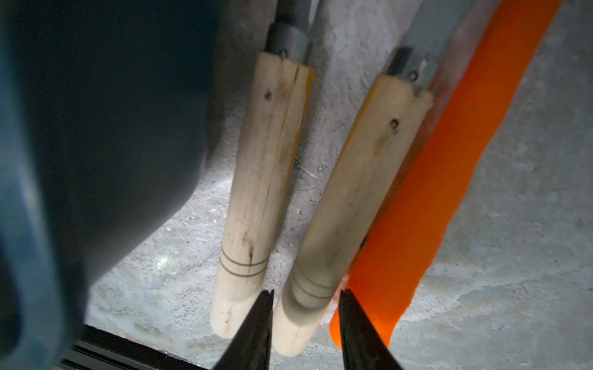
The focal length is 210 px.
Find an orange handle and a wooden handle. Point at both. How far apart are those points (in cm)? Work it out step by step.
Orange handle: at (449, 160), depth ~ 7.2 cm
Wooden handle: at (266, 166), depth ~ 7.5 cm
Gap in the image plane ~ 6.4 cm
Depth gap = 7.5 - 7.2 = 0.3 cm
Total distance = sqrt(gap in the image plane**2 + depth gap**2) = sqrt(6.4**2 + 0.3**2) = 6.4 cm
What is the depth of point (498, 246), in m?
0.09
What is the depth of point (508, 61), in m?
0.06
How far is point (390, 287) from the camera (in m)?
0.09
